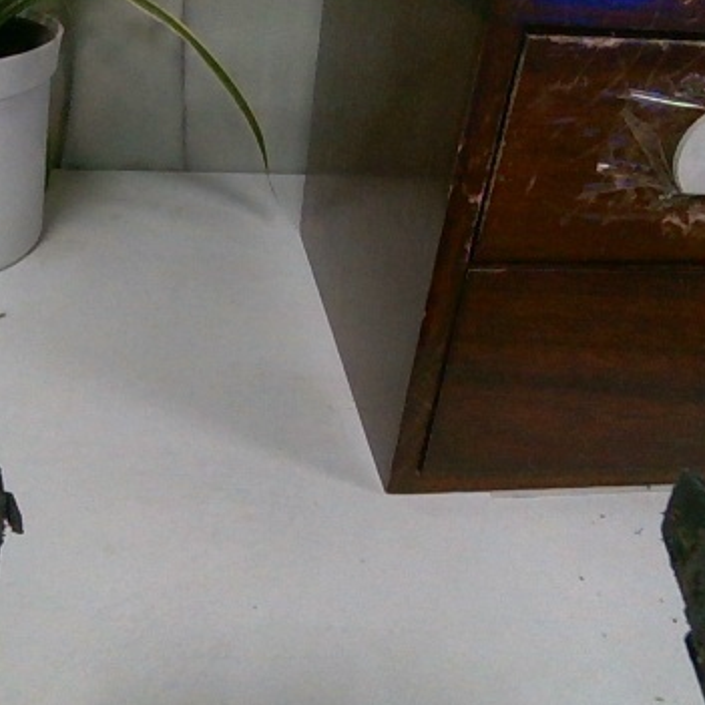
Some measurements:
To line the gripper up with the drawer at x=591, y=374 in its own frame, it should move 0.122 meters to the right and 0.095 meters down.
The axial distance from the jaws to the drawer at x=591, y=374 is 0.186 meters.
